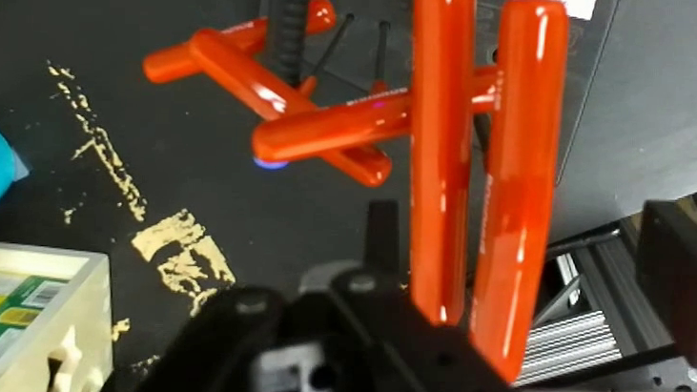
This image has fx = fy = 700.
closer one (the spot at [664, 242], the spot at [7, 157]) ... The spot at [664, 242].
closer one (the spot at [189, 391], the spot at [512, 313]) ... The spot at [189, 391].
the spot at [109, 309] depth estimate ... 508 millimeters.
distance from camera to the spot at [402, 163] ... 454 millimeters.
the spot at [222, 195] depth value ... 474 millimeters.
Euclidean distance the spot at [7, 157] to the spot at [109, 309] ... 124 millimeters.
